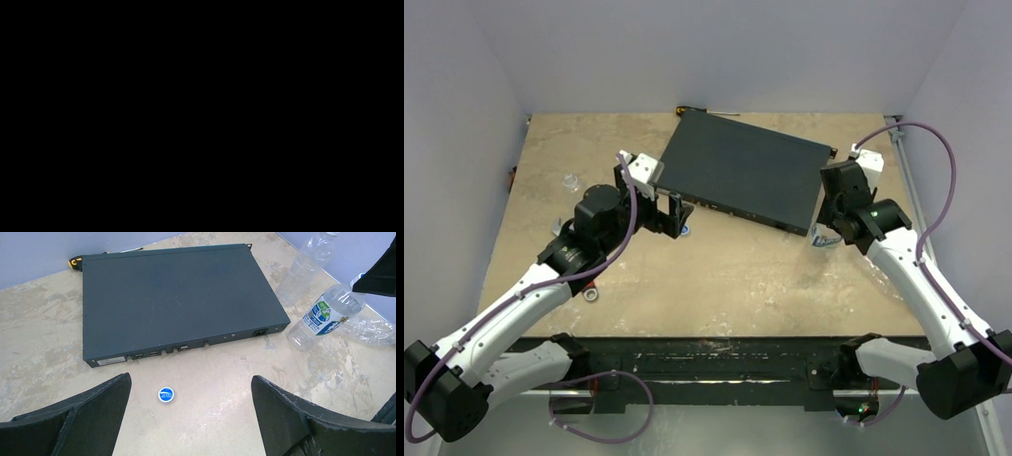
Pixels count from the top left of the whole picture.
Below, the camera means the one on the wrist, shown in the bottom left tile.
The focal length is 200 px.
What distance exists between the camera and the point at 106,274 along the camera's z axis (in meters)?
0.470

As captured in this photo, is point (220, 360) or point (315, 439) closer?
point (315, 439)

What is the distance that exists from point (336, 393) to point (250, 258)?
397 mm

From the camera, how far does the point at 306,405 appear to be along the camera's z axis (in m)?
0.088

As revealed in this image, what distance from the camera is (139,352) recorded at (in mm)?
396

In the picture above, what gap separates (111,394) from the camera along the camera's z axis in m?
0.115

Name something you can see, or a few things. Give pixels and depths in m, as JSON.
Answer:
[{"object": "loose cap", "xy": [165, 394], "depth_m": 0.380}, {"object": "crushed bottle", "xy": [374, 327], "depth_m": 0.490}, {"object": "black box", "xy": [177, 301], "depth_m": 0.453}, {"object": "labelled bottle", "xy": [327, 316], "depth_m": 0.374}, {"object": "upright bottle", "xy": [305, 267], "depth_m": 0.439}]

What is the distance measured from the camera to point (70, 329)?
439mm

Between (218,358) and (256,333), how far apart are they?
105mm

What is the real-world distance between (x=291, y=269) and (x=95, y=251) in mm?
502

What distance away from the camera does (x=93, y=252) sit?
53.1cm

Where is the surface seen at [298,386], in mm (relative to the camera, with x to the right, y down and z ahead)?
(214, 90, 436)

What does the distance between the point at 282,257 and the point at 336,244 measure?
16.2 cm

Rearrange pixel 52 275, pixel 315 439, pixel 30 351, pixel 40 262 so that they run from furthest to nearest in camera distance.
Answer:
pixel 52 275 > pixel 40 262 > pixel 30 351 > pixel 315 439

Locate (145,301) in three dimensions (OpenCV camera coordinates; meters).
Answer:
(-0.122, -0.096, 0.444)

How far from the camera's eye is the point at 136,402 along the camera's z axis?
381 millimetres

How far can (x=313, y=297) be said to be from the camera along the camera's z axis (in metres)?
0.575
